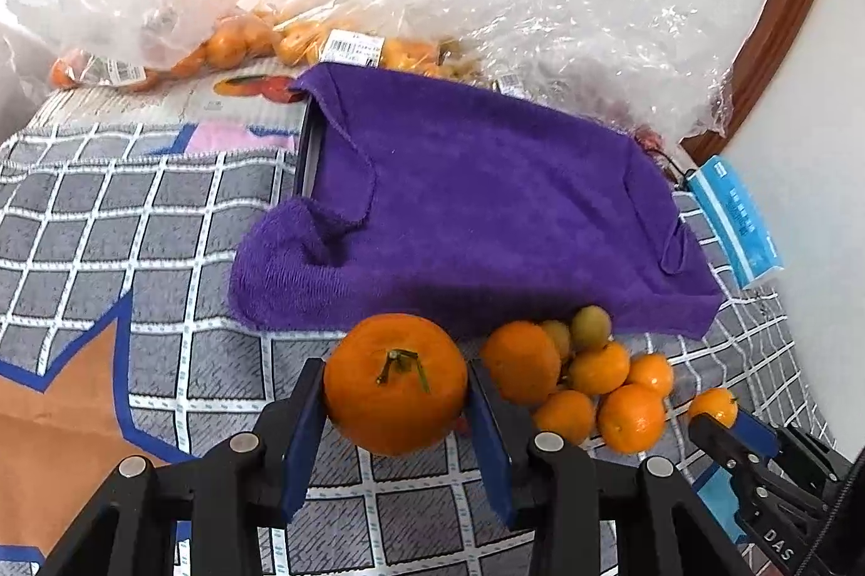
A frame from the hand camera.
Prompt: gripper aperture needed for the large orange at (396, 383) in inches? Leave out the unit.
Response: 1.5

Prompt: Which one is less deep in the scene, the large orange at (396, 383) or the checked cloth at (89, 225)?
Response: large orange

